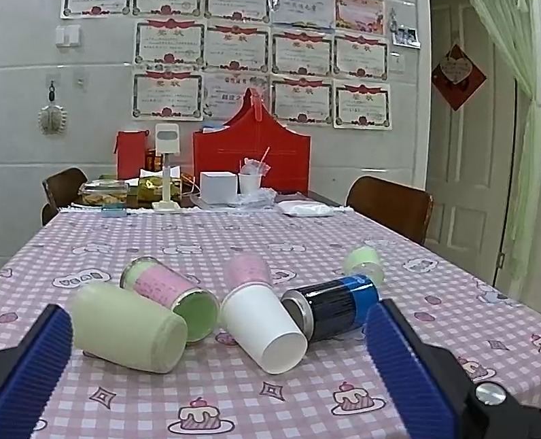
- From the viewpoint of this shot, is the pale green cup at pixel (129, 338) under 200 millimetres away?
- no
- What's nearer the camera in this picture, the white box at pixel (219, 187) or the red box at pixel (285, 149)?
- the white box
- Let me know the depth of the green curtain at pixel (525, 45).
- 1908 millimetres
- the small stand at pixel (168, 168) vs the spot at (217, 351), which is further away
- the small stand at pixel (168, 168)
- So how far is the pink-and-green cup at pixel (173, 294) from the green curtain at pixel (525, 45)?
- 2389 millimetres
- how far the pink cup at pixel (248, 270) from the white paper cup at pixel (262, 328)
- 149 millimetres
